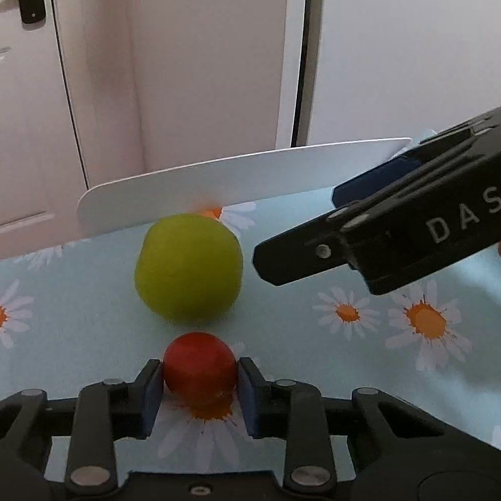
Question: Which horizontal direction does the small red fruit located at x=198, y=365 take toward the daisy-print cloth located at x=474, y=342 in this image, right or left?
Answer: Right.

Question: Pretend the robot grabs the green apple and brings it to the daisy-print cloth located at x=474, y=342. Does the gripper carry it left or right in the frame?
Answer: Right.

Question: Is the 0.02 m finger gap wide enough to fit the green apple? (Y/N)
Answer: N.

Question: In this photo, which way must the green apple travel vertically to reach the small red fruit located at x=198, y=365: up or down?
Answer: Down.

